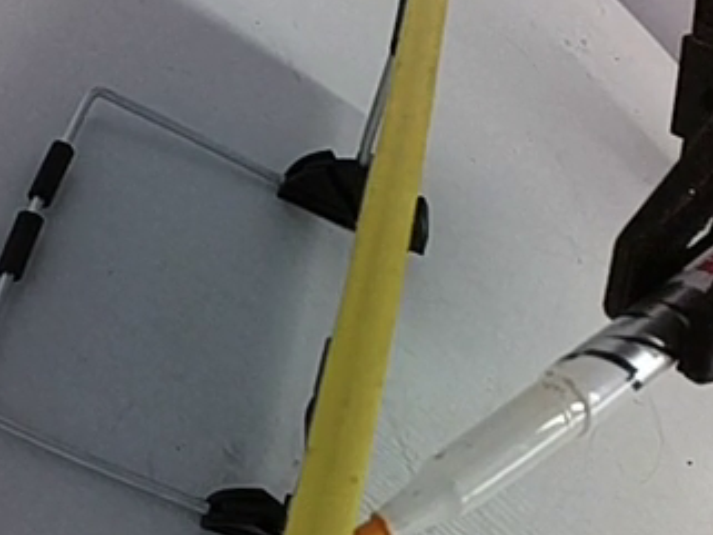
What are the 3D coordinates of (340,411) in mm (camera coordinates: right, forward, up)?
(-1, 71, -14)

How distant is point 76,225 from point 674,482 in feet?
1.172

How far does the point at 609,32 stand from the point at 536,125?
0.209m

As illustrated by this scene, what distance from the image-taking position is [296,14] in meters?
0.417

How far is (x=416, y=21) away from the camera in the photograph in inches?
4.16

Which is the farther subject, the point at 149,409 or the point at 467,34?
the point at 467,34

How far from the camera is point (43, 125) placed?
0.300 metres

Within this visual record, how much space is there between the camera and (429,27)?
105 millimetres

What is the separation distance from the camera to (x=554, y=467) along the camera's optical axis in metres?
0.365

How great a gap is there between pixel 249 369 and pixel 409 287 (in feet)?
0.326

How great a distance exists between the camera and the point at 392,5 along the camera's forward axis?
46.9cm

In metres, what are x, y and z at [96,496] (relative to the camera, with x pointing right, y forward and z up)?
(-0.091, 0.246, -0.080)

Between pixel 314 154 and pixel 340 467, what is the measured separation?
0.969ft

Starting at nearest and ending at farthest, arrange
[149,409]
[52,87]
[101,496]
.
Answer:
1. [101,496]
2. [149,409]
3. [52,87]

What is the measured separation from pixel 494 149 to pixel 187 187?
20.6cm

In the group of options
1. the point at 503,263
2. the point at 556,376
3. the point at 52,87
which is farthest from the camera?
the point at 503,263

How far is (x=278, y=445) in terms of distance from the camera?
0.293 m

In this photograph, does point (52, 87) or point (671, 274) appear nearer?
point (671, 274)

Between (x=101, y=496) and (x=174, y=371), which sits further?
(x=174, y=371)

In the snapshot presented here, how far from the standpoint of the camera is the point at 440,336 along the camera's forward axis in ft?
1.190

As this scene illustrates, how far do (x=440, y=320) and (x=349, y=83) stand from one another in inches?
5.60

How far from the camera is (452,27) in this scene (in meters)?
0.493

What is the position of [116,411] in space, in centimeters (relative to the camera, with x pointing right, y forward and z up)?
(-8.8, 26.4, -5.3)
